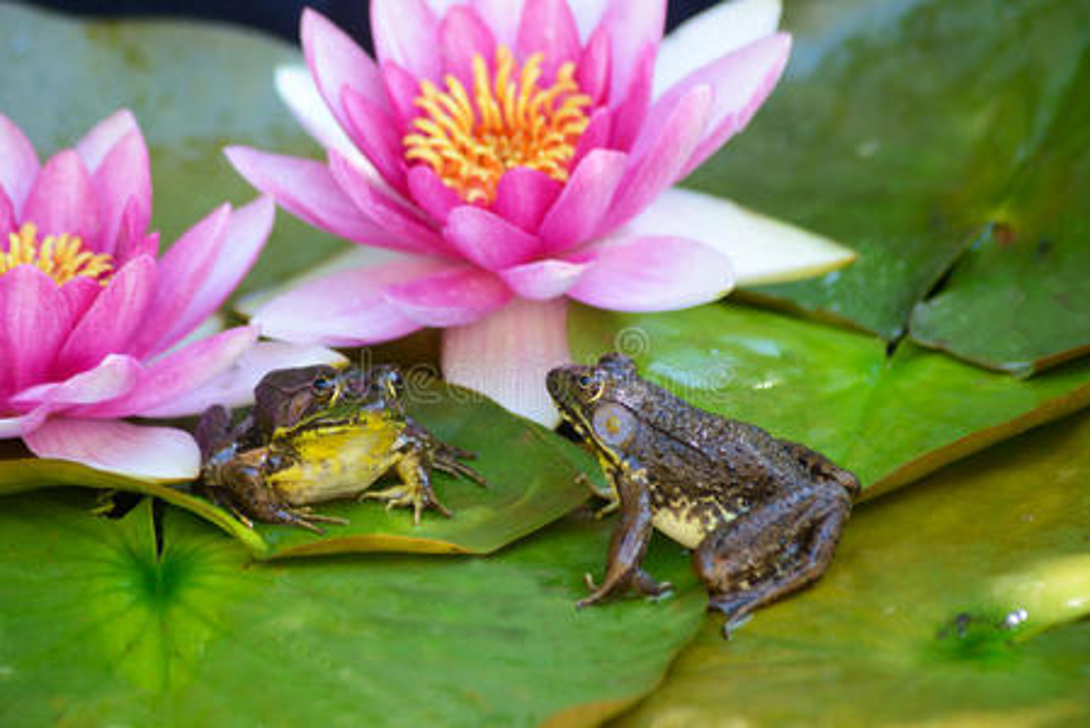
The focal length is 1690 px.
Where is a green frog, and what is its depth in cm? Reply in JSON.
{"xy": [702, 491], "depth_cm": 34.3}
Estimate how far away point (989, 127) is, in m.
0.45
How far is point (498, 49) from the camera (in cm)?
39.9
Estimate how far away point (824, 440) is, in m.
0.36
